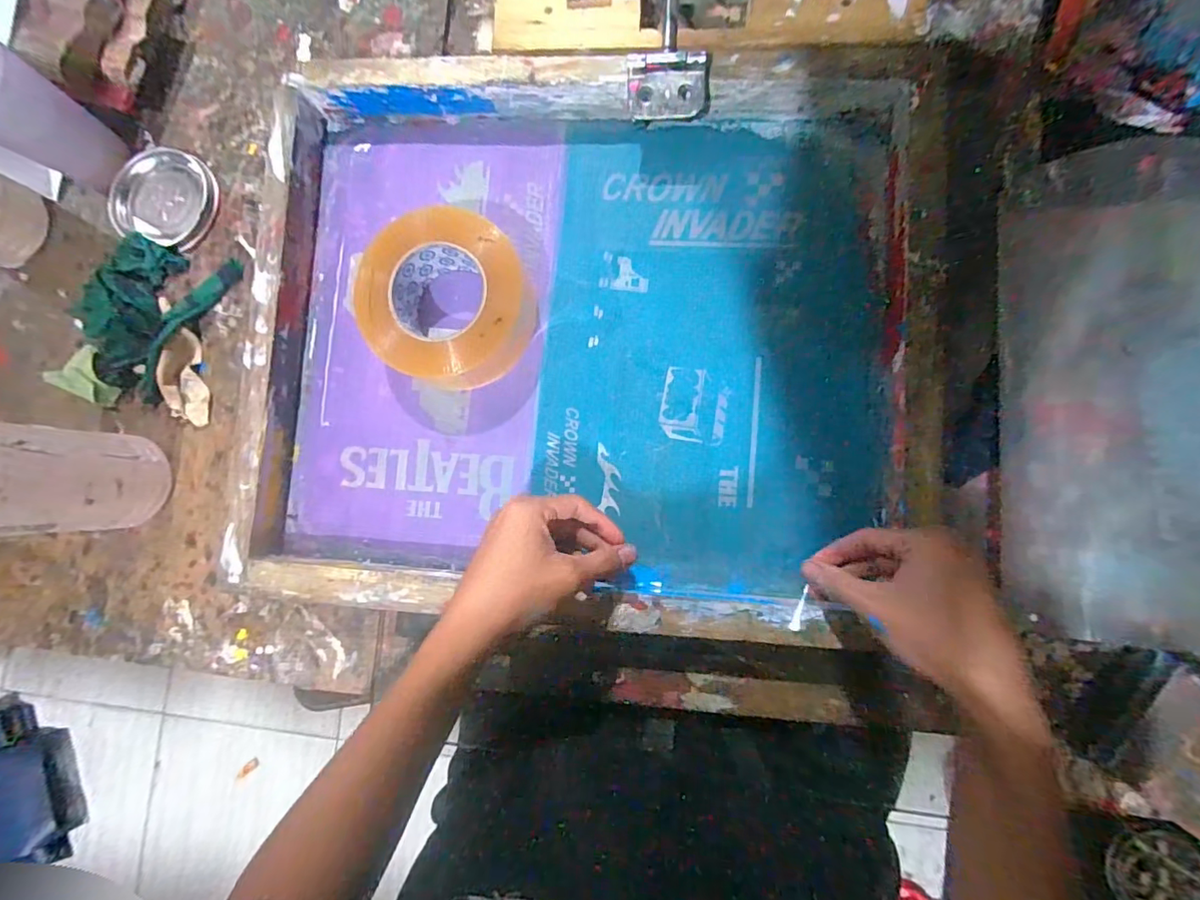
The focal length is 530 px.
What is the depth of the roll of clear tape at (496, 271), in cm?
43.8
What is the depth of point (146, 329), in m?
0.471
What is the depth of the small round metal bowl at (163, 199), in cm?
49.4
